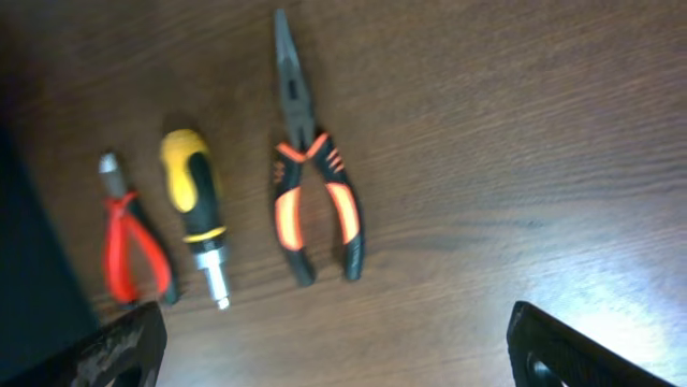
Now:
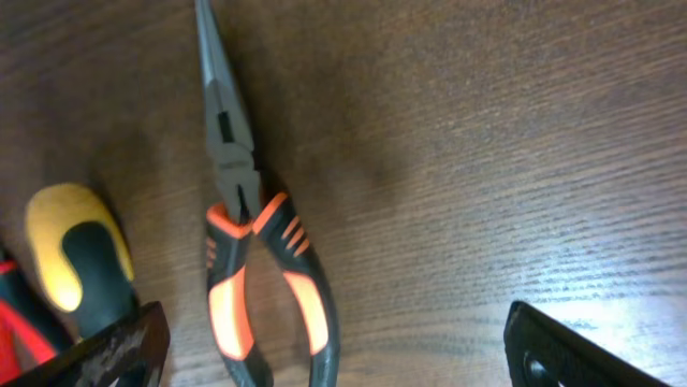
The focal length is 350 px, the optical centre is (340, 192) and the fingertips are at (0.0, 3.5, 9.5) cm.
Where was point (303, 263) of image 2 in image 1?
[341, 178]
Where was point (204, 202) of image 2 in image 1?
[271, 144]
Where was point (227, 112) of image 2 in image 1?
[293, 80]
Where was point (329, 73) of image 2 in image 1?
[358, 55]
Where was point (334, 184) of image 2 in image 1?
[361, 128]
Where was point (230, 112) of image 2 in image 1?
[295, 80]
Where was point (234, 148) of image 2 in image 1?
[297, 103]
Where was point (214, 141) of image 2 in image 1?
[285, 98]
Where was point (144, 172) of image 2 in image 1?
[232, 126]
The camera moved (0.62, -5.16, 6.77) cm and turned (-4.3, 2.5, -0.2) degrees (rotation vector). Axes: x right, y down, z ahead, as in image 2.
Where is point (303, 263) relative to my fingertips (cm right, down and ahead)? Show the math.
In image 1: (341, 178)
Lens distortion: small
With the camera's turn undone = (341, 178) rotated by (4.3, -2.5, 0.2) degrees = (326, 152)
Shift in y = 152 - 263 = -111 px
Pixels from centre = 152 - 192 = -40 px
Depth = (focal length * move down - pixels from centre * move ahead) / shift = (350 * (-5.16) - (-40) * 6.77) / (-111) = (-1806 - (-270.8)) / (-111) = -1535.2 / (-111) = 13.8 cm
Right of the camera = (x - centre x) * depth / focal length = (303 - 340) * 13.8 / 350 = -1.5 cm
Down from the camera = (y - centre y) * depth / focal length = (263 - 192) * 13.8 / 350 = 2.8 cm
From the fingertips = (right, down, depth) - fingertips = (-1.5, 2.8, 13.8) - (0.0, 3.5, 9.5) = (-1.5, -0.7, 4.3) cm
Between the fingers? no
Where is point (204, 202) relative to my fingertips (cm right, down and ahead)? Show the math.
In image 1: (271, 144)
Lens distortion: small
With the camera's turn undone = (271, 144) rotated by (4.3, -2.5, 0.2) degrees = (254, 116)
Shift in y = 116 - 202 = -86 px
Pixels from centre = 116 - 192 = -76 px
Depth = (focal length * move down - pixels from centre * move ahead) / shift = (350 * (-5.16) - (-76) * 6.77) / (-86) = (-1806 - (-514.52)) / (-86) = -1291.48 / (-86) = 15.0 cm
Right of the camera = (x - centre x) * depth / focal length = (204 - 340) * 15.0 / 350 = -5.8 cm
Down from the camera = (y - centre y) * depth / focal length = (202 - 192) * 15.0 / 350 = 0.4 cm
From the fingertips = (right, down, depth) - fingertips = (-5.8, 0.4, 15.0) - (0.0, 3.5, 9.5) = (-5.8, -3.1, 5.5) cm
Between the fingers? no
